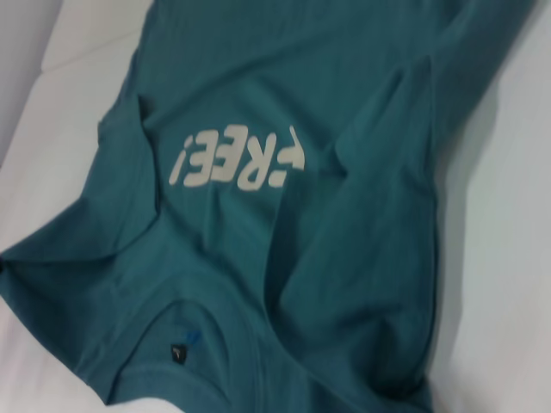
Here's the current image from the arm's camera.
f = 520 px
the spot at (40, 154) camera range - 76.5 centimetres.
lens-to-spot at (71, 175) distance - 66.9 centimetres.
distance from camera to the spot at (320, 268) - 30.7 centimetres.
